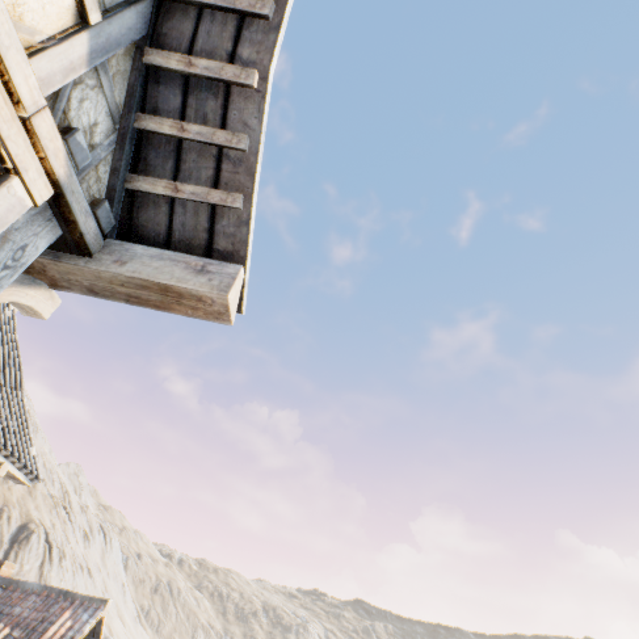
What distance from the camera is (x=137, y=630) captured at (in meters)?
75.2

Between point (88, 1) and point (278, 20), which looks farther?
point (278, 20)

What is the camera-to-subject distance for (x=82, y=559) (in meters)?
60.0

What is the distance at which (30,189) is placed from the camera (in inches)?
76.7

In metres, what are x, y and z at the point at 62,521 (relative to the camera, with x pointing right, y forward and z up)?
(-36.13, 61.13, -28.72)

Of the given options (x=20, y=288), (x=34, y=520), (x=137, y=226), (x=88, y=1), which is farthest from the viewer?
(x=34, y=520)

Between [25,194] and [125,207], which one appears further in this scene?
[125,207]

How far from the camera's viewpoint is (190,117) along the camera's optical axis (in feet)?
8.29

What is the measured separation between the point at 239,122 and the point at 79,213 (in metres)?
1.00

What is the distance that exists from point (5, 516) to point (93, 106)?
2521 inches

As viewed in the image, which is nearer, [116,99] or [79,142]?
[79,142]

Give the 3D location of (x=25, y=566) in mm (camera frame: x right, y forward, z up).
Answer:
(-31448, 46640, -26659)

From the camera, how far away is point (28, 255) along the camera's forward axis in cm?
209

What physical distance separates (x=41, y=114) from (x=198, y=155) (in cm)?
82

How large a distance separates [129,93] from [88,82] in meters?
0.32

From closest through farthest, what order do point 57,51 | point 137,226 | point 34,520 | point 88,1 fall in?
point 57,51, point 88,1, point 137,226, point 34,520

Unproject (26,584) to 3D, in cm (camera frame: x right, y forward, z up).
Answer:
(-643, 957, -588)

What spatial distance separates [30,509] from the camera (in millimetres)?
55247

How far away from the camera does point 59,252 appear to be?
2.39m

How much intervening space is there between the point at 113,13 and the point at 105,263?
1.24 meters

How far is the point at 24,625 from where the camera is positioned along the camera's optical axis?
8621 millimetres

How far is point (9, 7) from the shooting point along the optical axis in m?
1.72

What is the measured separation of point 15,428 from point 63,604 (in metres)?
5.38
